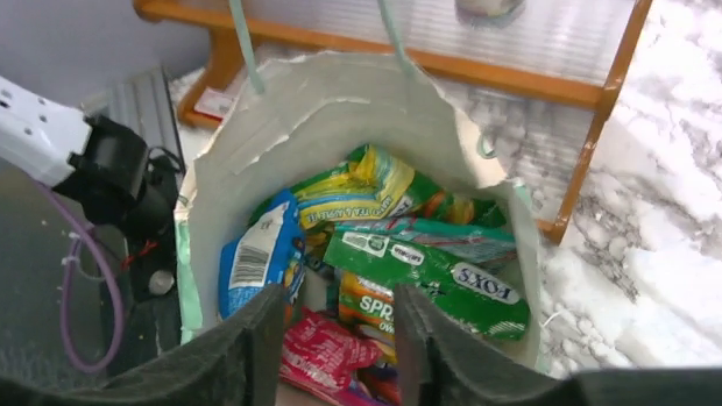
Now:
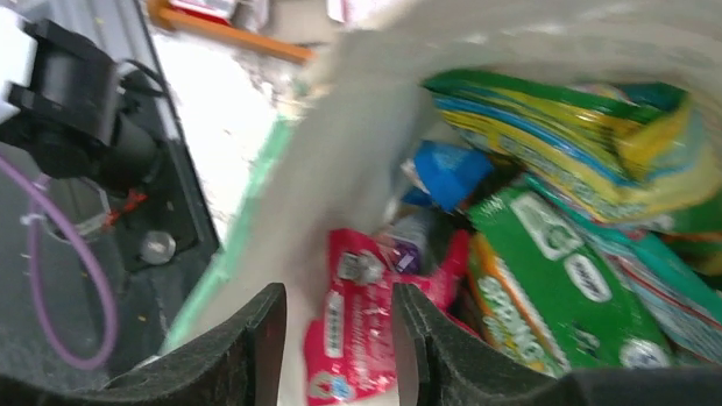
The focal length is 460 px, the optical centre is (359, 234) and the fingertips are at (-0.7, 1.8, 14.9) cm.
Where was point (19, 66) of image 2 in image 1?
[80, 144]
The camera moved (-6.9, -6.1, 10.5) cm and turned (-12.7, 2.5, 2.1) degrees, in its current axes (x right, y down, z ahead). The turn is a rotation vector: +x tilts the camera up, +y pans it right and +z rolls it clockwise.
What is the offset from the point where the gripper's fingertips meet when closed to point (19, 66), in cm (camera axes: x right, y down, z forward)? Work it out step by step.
Same point in image 1: (80, 144)
Lens distortion: small
With the camera's turn undone = (80, 144) rotated by (12.7, -2.5, -2.1) degrees = (25, 39)
Disparity in y = 39 - 66 = -27 px
Pixels from centre = 39 - 234 = -195 px
Depth = (focal length * move down - pixels from centre * move ahead) / disparity = (460 * (-6.1) - (-195) * 10.5) / (-27) = (-2806 - (-2047.5)) / (-27) = -758.5 / (-27) = 28.1 cm
Right of the camera ≈ -21.1 cm
Down from the camera ≈ -10.4 cm
Offset = (right, down, depth) - fingertips = (-21.1, -10.4, 28.1) - (-0.7, 1.8, 14.9) = (-20.4, -12.2, 13.2) cm
Would closing now pinch that exact spot? no
